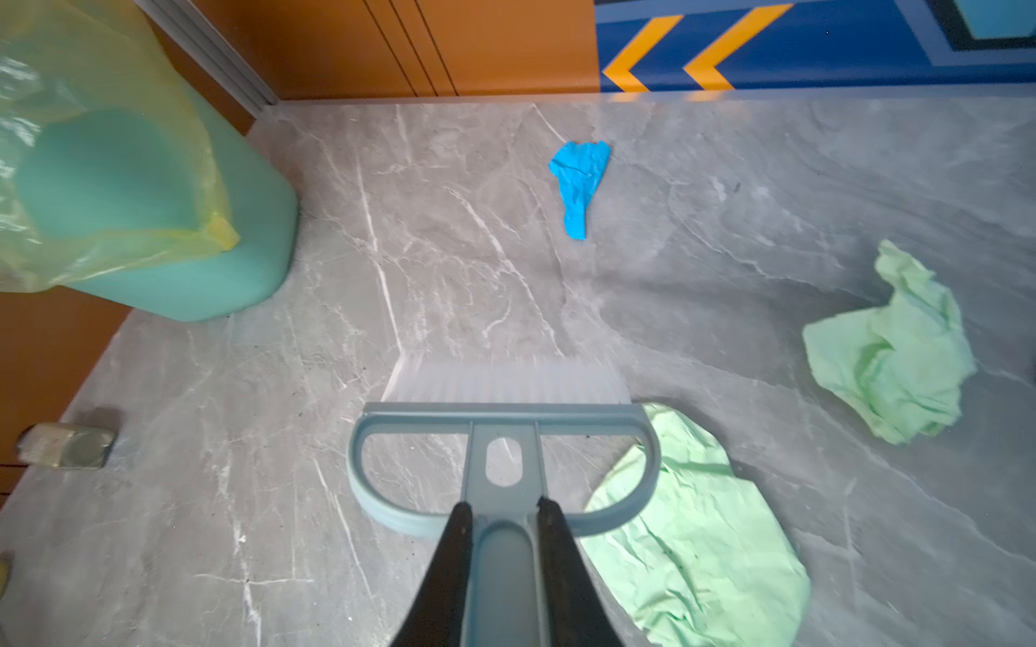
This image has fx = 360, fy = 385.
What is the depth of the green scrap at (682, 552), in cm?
21.9
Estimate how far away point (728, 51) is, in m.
0.346
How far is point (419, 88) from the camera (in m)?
0.527
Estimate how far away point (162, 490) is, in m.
0.387
